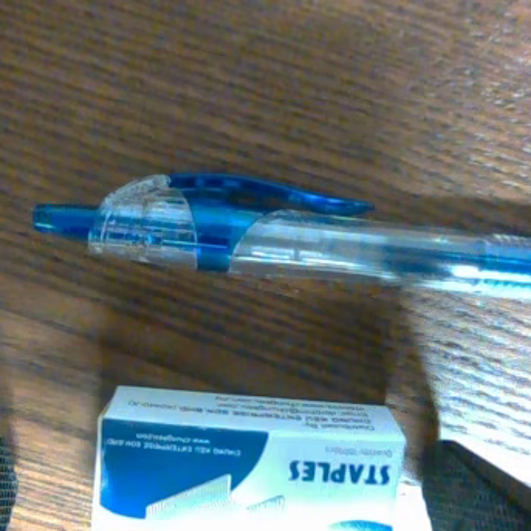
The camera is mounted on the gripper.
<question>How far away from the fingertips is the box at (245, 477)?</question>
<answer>0.012 metres</answer>
